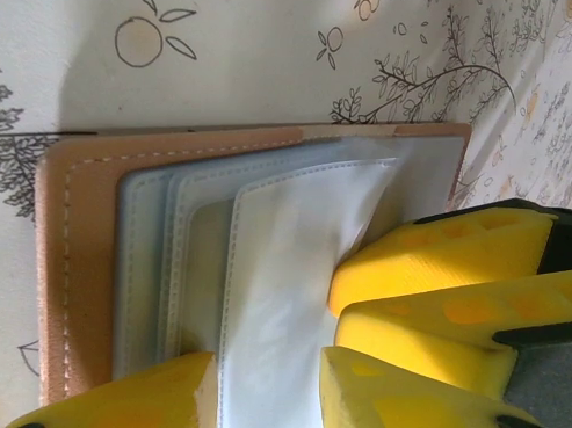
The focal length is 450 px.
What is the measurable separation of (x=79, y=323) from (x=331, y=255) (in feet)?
0.23

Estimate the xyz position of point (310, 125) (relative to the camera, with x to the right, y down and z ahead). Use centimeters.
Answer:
(0.6, -2.2, 11.1)

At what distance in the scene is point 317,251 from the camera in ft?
0.39

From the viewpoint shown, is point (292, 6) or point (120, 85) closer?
point (120, 85)

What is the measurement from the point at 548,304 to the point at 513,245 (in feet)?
0.13

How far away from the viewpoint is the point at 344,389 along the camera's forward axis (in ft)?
0.24

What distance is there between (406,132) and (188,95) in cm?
8.3

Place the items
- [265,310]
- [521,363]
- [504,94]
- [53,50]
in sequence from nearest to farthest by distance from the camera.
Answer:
[53,50]
[521,363]
[265,310]
[504,94]

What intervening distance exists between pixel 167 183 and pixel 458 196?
0.551 feet

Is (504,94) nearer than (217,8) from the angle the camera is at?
No

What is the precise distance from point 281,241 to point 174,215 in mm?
33

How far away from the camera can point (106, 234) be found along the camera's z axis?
0.243 ft

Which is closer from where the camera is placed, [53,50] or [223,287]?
[53,50]

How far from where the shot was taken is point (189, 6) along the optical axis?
0.07m

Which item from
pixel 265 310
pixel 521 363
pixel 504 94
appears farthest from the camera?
pixel 504 94

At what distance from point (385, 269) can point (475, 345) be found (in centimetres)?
4.6

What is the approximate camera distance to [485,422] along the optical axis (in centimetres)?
6.3

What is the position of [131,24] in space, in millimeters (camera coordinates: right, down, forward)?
(-24, -30, 69)

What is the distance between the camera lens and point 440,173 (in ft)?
0.55

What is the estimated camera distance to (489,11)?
166 millimetres

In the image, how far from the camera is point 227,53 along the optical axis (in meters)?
0.09

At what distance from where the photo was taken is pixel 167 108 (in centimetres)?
7.9

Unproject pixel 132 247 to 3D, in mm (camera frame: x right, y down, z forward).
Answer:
(-26, 6, 76)
